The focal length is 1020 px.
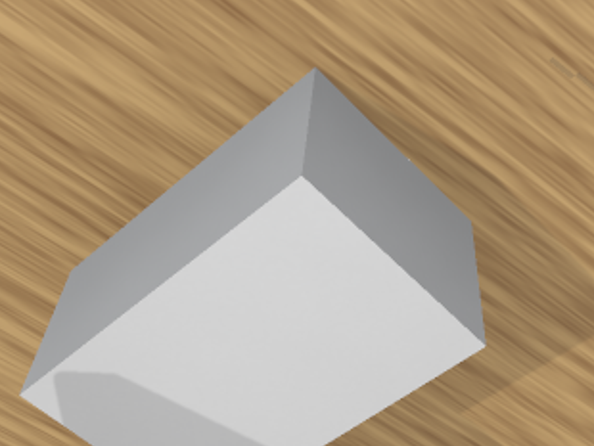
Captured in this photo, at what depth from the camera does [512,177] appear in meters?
0.144

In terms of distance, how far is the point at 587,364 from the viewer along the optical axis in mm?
163

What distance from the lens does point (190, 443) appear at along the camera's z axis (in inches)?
5.51

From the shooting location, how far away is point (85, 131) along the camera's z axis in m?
0.145

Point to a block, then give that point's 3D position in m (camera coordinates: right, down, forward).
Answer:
(261,305), at (-0.004, 0.010, 0.125)

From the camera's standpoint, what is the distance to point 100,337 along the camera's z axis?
5.12 inches

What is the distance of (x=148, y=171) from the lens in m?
0.148
